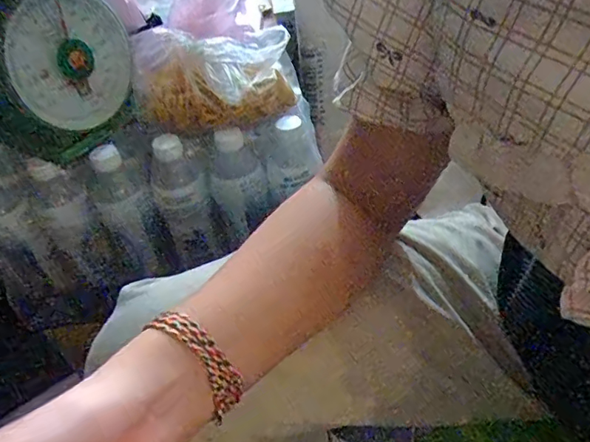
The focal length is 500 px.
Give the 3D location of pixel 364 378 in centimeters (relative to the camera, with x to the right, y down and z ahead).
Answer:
(5.2, 11.7, 37.3)

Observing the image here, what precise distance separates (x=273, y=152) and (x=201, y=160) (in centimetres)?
7.9

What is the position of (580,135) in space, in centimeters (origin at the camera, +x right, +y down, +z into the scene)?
(11.0, -3.3, 19.3)

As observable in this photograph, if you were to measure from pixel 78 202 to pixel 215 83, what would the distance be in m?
0.199

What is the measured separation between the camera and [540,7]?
0.623 ft

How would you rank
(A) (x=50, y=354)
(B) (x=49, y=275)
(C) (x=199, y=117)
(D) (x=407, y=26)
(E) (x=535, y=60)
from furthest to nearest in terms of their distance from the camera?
1. (A) (x=50, y=354)
2. (B) (x=49, y=275)
3. (C) (x=199, y=117)
4. (D) (x=407, y=26)
5. (E) (x=535, y=60)

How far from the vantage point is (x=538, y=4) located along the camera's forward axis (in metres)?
0.190

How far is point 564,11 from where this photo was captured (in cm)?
18.6

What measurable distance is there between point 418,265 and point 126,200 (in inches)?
12.80

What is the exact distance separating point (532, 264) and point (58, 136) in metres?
0.461

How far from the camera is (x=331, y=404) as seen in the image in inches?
14.44

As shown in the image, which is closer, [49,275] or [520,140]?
[520,140]

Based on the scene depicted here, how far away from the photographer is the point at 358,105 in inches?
11.30

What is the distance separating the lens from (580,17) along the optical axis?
0.604 ft

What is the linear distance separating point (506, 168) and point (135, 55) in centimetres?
41.4

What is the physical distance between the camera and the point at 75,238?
55.4 cm

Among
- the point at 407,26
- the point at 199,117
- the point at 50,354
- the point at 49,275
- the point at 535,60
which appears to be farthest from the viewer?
the point at 50,354

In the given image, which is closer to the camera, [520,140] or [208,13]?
[520,140]

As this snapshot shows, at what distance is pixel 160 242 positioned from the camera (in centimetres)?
56.8

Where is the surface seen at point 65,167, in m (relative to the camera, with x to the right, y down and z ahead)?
(-0.243, -0.057, 0.529)

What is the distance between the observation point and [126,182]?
54.3 centimetres

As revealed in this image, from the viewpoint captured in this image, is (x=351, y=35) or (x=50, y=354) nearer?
(x=351, y=35)

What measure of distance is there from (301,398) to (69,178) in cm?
34.5
